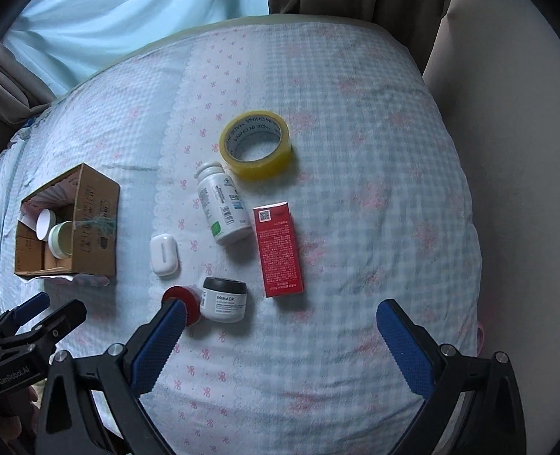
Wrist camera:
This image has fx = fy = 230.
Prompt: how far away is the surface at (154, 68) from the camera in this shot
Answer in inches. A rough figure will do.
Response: 15

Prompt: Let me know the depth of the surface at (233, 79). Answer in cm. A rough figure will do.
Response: 35

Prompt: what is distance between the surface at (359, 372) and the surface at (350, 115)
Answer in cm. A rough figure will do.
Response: 36

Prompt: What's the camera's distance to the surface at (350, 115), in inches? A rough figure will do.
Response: 12

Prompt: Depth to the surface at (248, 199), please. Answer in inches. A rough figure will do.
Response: 12

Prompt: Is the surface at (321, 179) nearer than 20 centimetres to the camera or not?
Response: No

